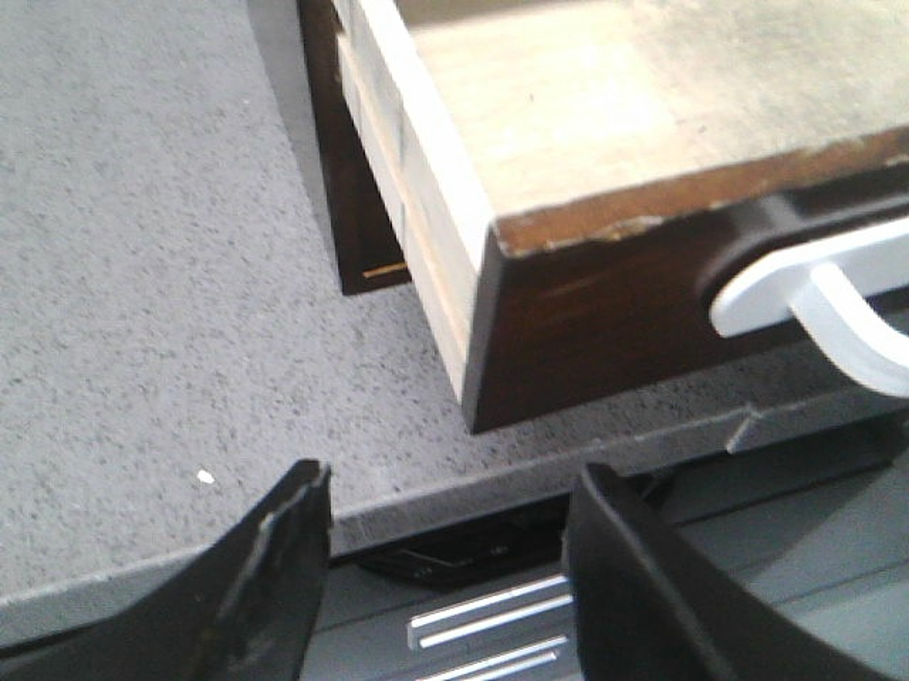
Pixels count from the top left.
In your own frame, how far and which ways do you need to move to touch the white bracket (centimeters)?
Answer:
right: 8.2 centimetres, up: 2.2 centimetres and forward: 5.3 centimetres
In the image from the wrist camera, what shift lines the gripper up on the drawer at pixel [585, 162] (centimeters)?
Answer:
right: 4.8 centimetres and up: 3.5 centimetres
Approach-axis distance from fingertips to the drawer, please. Use centimeters.
Answer:
~14.8 centimetres
